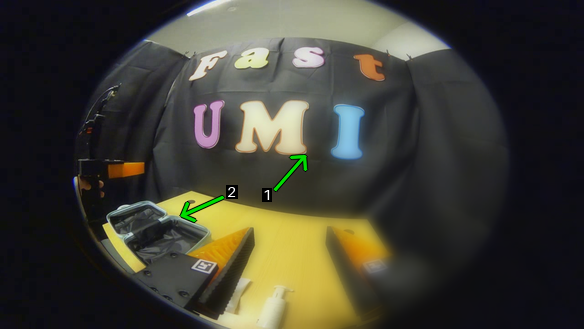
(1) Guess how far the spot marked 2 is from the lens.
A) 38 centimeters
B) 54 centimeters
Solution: B)
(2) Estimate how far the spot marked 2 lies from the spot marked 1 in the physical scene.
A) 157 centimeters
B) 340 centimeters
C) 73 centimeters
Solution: C)
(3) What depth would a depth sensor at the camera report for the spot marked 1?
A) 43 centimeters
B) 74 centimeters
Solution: B)
